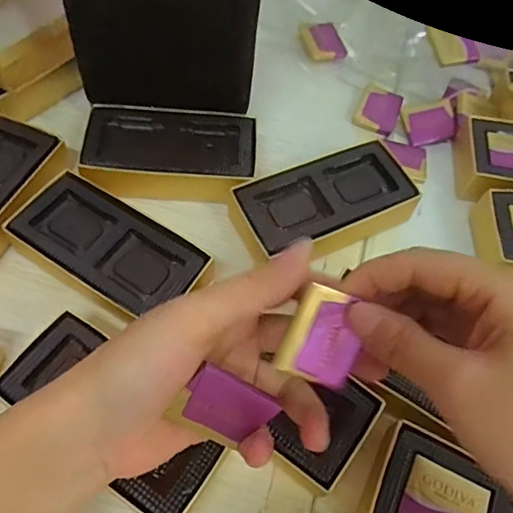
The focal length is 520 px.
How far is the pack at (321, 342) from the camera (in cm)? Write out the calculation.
Endpoints: (345, 293), (305, 379)
Actual size ≈ 3.9 cm
Apparent size = √((345 − 305)² + (379 − 293)²) = 95 px
Distance from the camera = focal length × actual size ÷ apparent size = 520 × 3.9 ÷ 95 = 21.3 cm
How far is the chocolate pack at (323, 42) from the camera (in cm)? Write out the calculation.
Endpoints: (301, 42), (343, 42)
Actual size ≈ 3.5 cm
Apparent size = 343 − 301 = 42 px
Distance from the camera = focal length × actual size ÷ apparent size = 520 × 3.5 ÷ 42 = 43.3 cm
